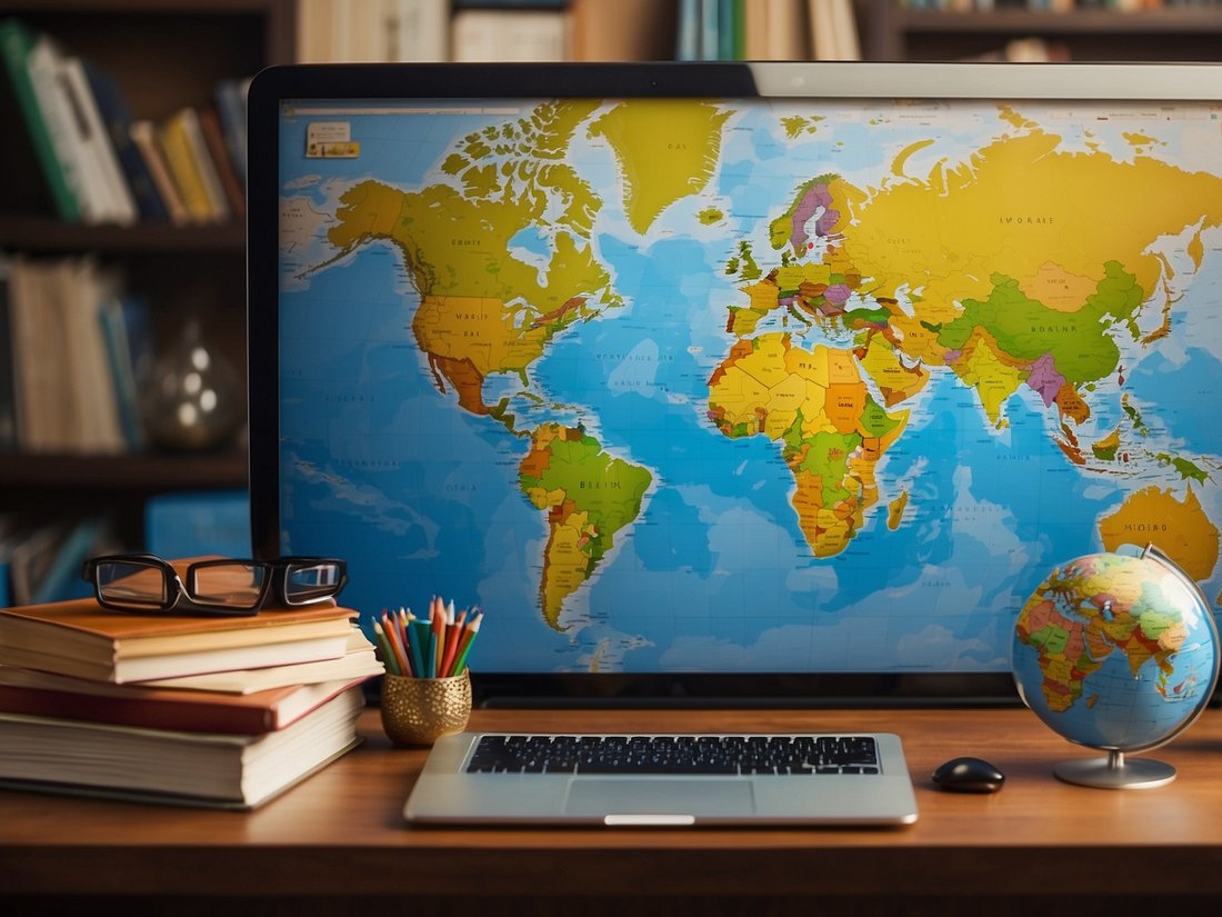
which is bigger between the eyeglasses at (x=213, y=585) and the book on shelf at (x=62, y=123)
(A) the book on shelf
(B) the eyeglasses
(A)
which is bigger between the laptop keyboard at (x=674, y=754) and the blue book on shelf at (x=124, y=141)
(A) the laptop keyboard
(B) the blue book on shelf
(A)
What's the overall length of the white book at (x=89, y=358)?
(A) 0.8 ft
(B) 1.7 ft
(A)
Please work out how wide the globe at (x=1115, y=661) is.
(A) 0.7 ft
(B) 0.5 ft
(B)
